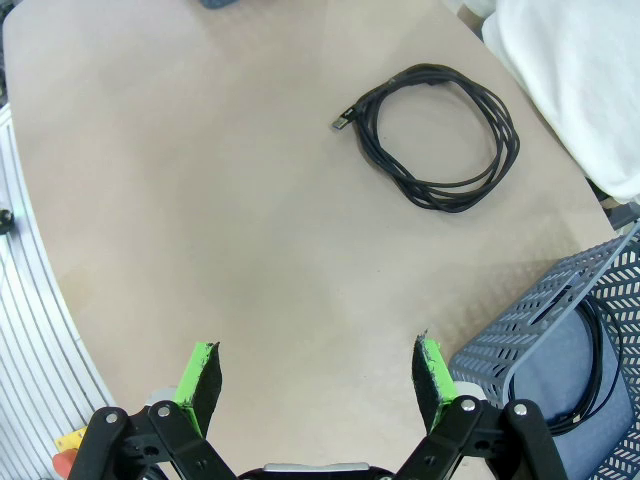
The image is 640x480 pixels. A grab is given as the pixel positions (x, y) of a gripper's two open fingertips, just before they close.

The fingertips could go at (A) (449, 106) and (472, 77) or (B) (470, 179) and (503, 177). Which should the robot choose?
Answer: A

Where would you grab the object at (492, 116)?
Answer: [[473, 164], [500, 192]]

